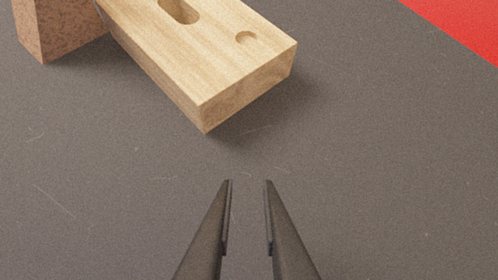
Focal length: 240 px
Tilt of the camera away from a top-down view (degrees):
29
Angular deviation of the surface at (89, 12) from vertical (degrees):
0
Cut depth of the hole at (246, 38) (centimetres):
0.5
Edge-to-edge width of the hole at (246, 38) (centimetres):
1.8
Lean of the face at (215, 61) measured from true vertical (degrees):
90
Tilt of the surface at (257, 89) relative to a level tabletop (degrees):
90
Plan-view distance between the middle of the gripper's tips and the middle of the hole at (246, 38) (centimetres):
12.6
